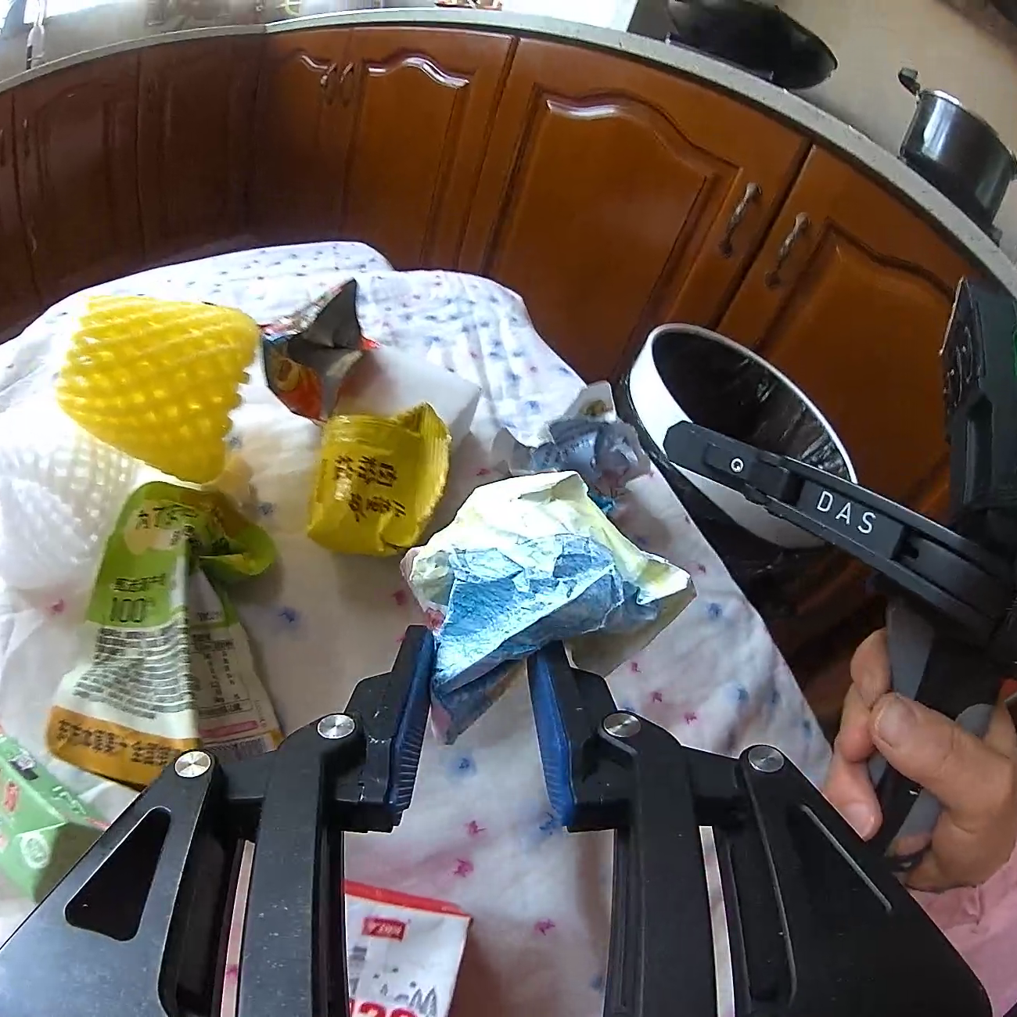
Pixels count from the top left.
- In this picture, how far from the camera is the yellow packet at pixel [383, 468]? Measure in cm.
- Depth: 16.3 cm.
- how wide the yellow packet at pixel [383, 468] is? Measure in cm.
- The yellow packet at pixel [383, 468]: about 4.4 cm.
